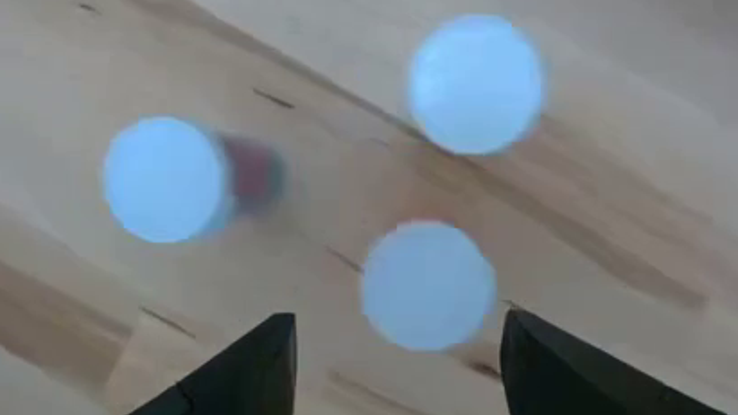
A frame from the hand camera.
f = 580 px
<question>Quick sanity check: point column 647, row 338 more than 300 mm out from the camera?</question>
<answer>no</answer>
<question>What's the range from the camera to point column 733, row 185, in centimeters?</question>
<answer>17.2 cm</answer>
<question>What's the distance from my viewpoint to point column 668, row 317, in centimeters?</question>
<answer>17.5 cm</answer>
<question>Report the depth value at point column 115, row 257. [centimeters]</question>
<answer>18.7 cm</answer>
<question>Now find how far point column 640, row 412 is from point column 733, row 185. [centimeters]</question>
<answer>13.1 cm</answer>
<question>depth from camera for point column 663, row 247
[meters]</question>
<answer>0.174 m</answer>
